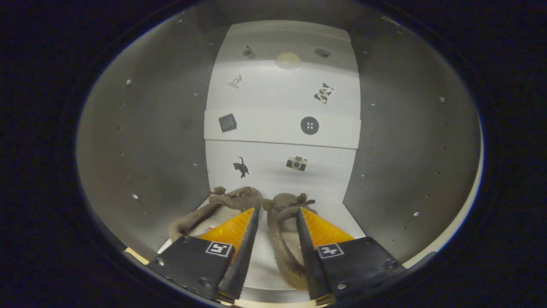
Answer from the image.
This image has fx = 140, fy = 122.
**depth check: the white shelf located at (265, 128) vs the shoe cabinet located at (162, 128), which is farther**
the white shelf

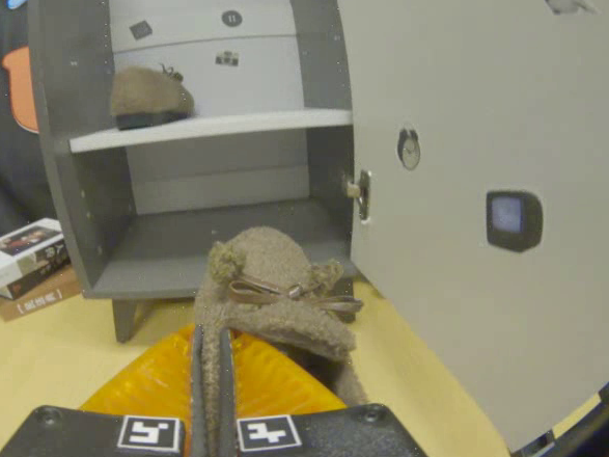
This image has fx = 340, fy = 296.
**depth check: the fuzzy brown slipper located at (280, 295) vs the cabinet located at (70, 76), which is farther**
the cabinet

